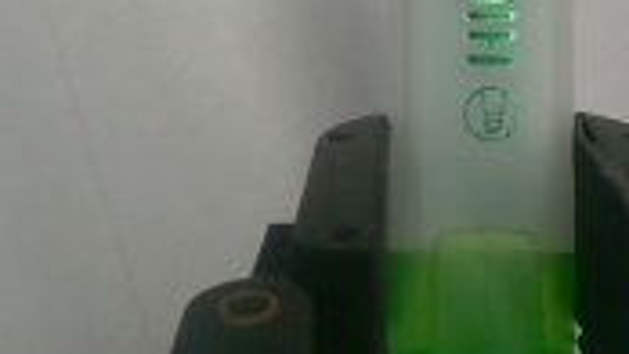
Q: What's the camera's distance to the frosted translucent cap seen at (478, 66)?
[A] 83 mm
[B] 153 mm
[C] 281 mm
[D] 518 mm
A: A
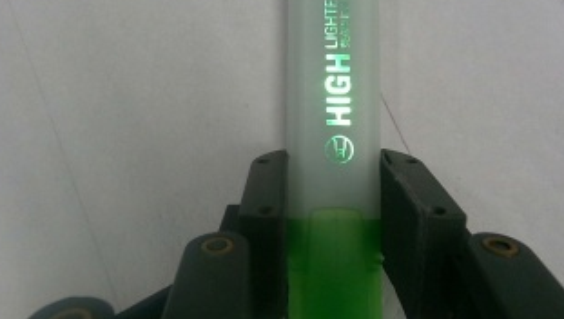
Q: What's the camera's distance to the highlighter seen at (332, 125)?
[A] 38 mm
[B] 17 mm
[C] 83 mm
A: C
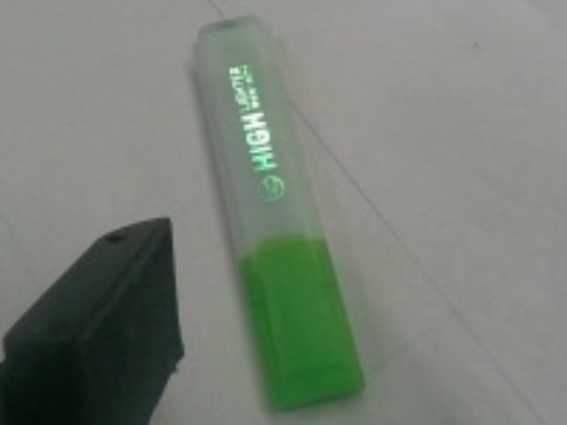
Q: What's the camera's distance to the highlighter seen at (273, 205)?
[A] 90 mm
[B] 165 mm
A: B
